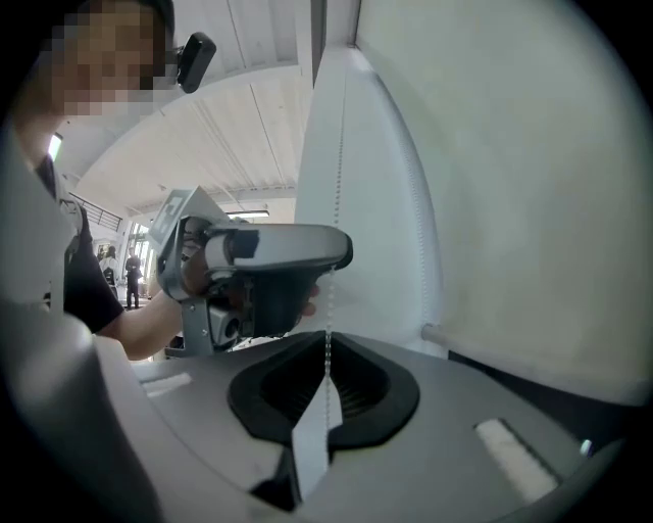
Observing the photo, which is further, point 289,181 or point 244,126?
point 289,181

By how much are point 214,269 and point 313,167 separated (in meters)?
0.207

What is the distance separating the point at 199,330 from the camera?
0.308 feet

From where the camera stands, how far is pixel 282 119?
4.034 ft

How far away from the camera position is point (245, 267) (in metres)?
0.087

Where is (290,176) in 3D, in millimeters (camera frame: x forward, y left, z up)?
(2178, 592, 1274)

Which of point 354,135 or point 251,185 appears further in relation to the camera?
point 251,185

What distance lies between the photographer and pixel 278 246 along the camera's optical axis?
8.8cm

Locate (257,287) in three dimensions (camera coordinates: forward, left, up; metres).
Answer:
(0.102, 0.050, -0.020)

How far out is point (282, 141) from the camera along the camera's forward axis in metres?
1.528

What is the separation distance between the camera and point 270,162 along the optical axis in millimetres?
1867

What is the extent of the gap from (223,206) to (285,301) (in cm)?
329.6

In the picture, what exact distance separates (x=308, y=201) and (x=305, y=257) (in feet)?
0.478

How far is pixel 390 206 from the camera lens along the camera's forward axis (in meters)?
0.230

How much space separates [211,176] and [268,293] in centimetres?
291.3

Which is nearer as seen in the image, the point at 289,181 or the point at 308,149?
the point at 308,149

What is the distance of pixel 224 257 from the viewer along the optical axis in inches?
3.57
